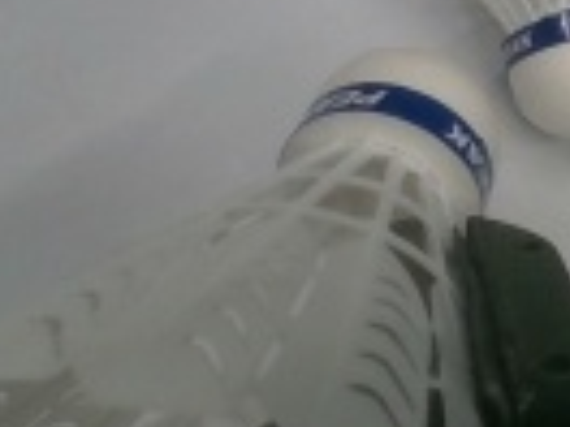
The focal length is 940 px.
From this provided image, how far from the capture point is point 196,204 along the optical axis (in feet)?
0.606

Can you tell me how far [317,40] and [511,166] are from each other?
0.165ft

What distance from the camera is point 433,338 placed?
89 millimetres

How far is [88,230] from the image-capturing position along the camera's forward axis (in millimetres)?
179

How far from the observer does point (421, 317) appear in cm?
9.1

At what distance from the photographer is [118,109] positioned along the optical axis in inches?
7.55

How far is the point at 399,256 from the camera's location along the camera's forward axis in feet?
0.310

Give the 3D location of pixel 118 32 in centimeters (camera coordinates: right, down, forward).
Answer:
(-3.4, -3.8, 20.0)

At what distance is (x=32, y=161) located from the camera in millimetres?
184

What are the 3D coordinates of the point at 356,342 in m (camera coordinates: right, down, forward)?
(0.007, 0.012, 0.086)

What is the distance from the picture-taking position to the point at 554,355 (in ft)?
0.260

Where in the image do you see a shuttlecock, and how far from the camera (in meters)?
(343, 278), 0.092 meters

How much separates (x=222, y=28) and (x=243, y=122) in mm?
24
